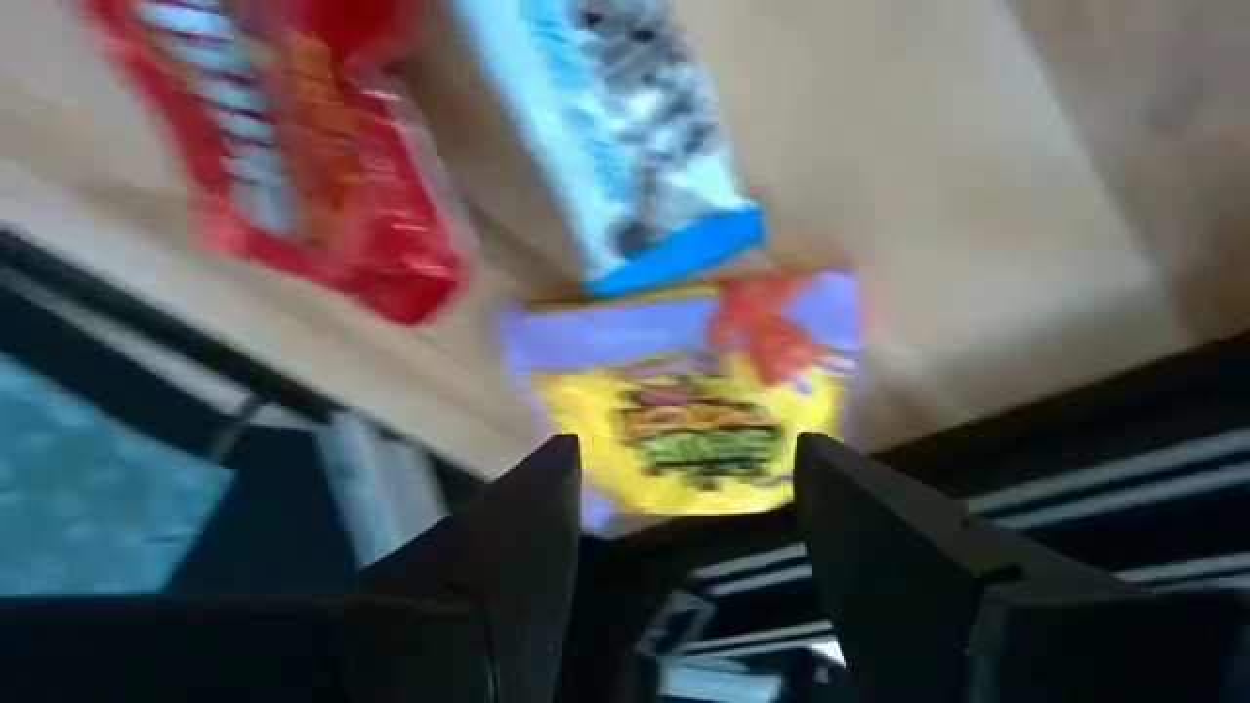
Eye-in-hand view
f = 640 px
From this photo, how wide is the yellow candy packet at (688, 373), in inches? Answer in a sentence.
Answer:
The width of the yellow candy packet at (688, 373) is 2.7in.
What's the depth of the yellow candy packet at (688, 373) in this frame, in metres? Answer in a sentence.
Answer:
From the viewpoint of this photo, the yellow candy packet at (688, 373) is 0.133m away.
